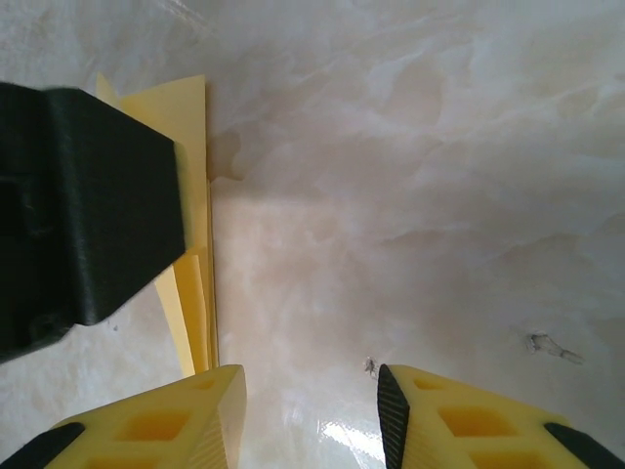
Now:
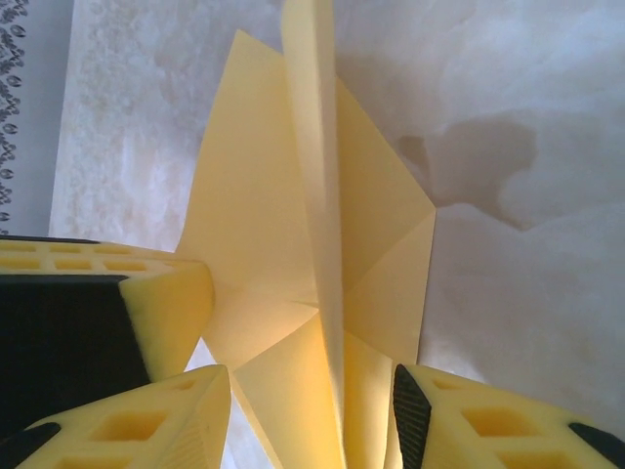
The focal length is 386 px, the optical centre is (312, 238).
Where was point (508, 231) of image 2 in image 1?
[237, 182]
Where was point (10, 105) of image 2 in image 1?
out of view
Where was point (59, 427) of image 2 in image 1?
on the gripper
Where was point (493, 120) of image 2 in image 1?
[225, 132]
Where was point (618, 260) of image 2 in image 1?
[272, 179]
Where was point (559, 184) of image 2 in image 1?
[250, 153]
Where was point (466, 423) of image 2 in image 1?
on the gripper
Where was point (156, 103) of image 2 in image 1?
hidden
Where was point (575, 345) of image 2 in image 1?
[266, 225]
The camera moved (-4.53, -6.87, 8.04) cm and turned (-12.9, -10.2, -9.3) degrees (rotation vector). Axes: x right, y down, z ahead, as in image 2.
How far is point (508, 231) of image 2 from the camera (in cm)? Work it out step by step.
Match in image 1: (237, 182)
Lens distortion: small
With the camera's turn undone = (237, 182) rotated by (12.9, 10.2, 9.3) degrees = (322, 84)
Disparity in x = 322 - 508 = -186 px
Pixels from centre = 322 - 312 = 10 px
Depth = (focal length * move right - pixels from centre * move ahead) / disparity = (386 * (-4.53) - 10 * 8.04) / (-186) = (-1748.58 - 80.4) / (-186) = -1828.98 / (-186) = 9.8 cm
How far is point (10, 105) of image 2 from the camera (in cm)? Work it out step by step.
Match in image 1: out of view, so can't triangulate
Depth: about 48.2 cm
